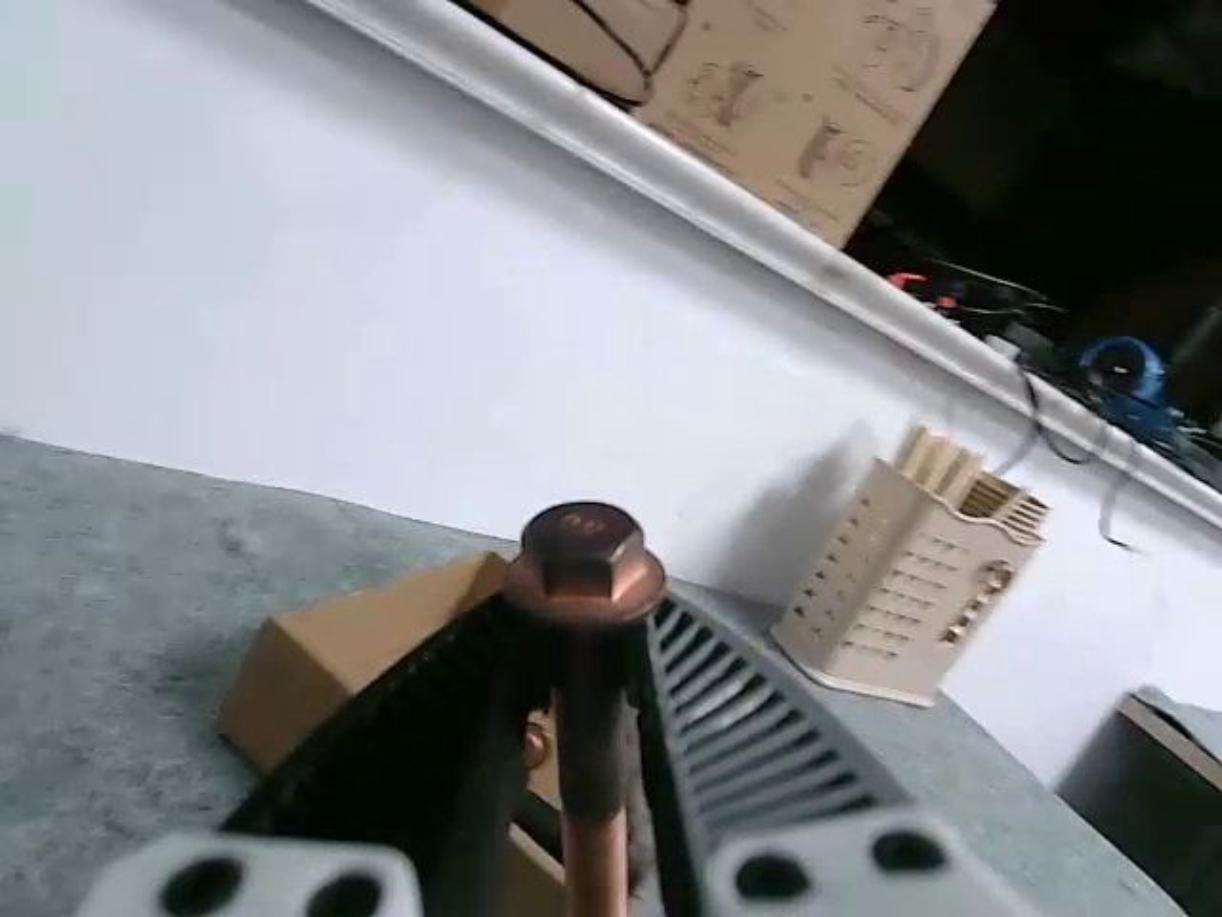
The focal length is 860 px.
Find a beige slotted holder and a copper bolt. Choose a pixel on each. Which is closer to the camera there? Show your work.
Beige slotted holder: pixel (915, 575), depth ≈ 61.0 cm
Copper bolt: pixel (583, 669), depth ≈ 11.4 cm
Compare the depths: 11.4 < 61.0
Answer: copper bolt
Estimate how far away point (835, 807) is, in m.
0.083
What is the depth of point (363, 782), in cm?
9.0
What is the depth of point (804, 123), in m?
0.554
